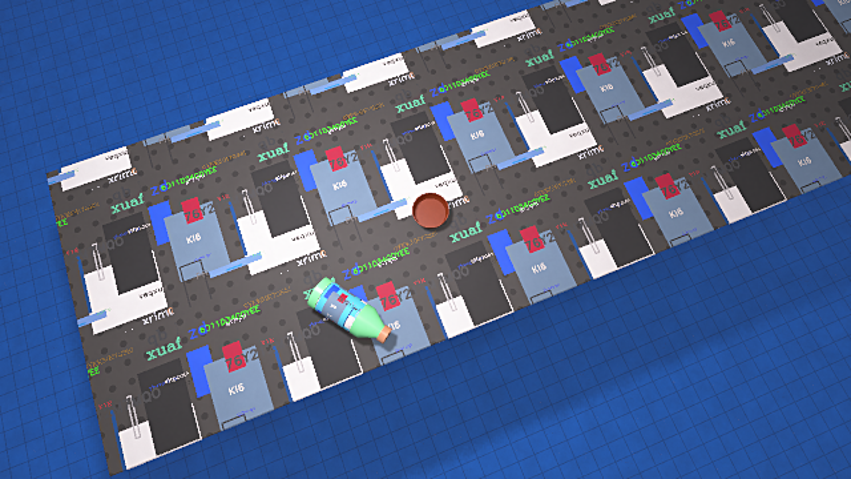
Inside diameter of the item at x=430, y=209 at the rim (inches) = 2.6
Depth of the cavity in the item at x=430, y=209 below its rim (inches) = 0.8
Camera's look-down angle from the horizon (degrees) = 76
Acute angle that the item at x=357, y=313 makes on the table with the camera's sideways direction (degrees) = 32
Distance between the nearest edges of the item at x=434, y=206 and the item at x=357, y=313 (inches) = 6.7
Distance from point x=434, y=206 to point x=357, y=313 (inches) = 9.8
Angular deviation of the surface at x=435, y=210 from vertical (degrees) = 89
